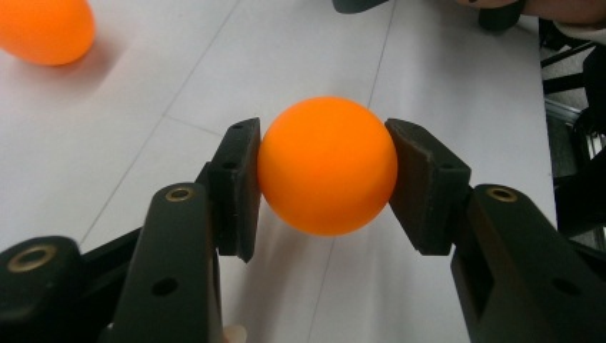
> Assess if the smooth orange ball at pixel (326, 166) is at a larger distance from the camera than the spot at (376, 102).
No.
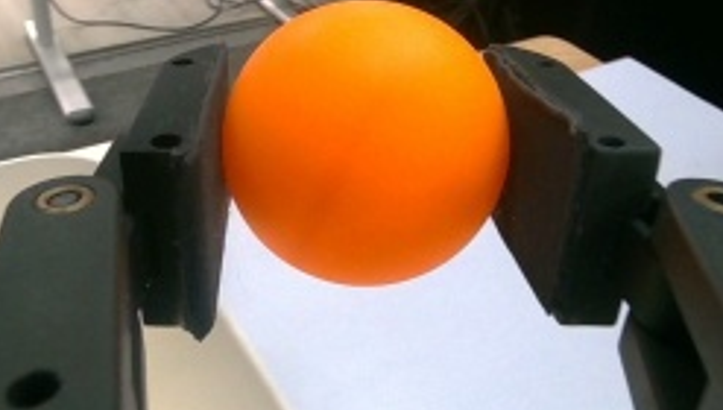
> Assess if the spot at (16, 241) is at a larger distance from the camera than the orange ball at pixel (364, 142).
No.
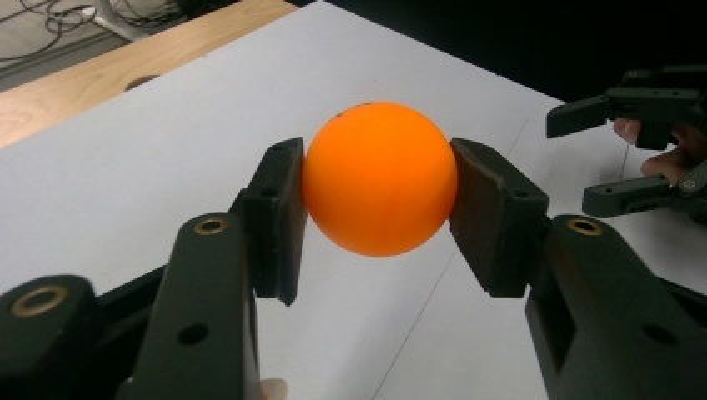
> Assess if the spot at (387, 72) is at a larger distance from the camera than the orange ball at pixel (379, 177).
Yes.
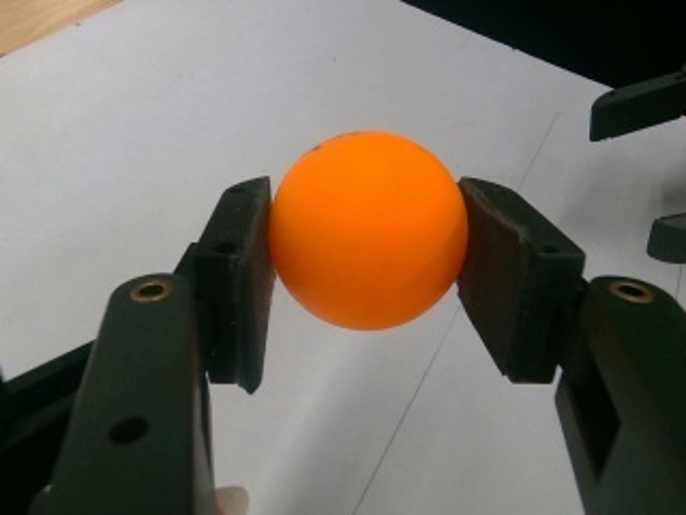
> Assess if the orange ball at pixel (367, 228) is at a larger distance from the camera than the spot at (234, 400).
No.
